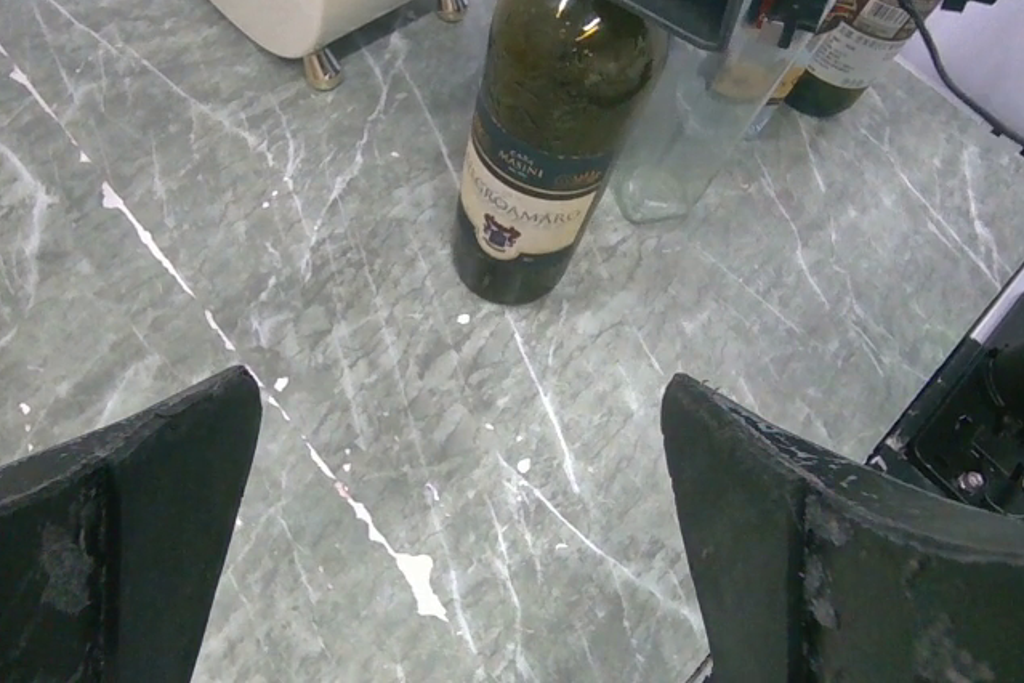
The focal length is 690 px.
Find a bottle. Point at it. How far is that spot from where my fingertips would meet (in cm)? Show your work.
Where the fingertips would meet: at (458, 384), depth ~ 14.9 cm
Bottle: at (576, 50), depth ~ 26.8 cm
Forward = object depth - fingertip depth = 26.8 - 14.9 = 11.9 cm
Right of the fingertips ~ 4.1 cm
Down from the fingertips ~ -11.5 cm
Total distance = sqrt(forward**2 + right**2 + down**2) = sqrt(11.9**2 + 4.1**2 + (-11.5)**2) = 17.0 cm
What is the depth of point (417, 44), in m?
0.526
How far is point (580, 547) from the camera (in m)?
0.368
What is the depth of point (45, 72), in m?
0.458
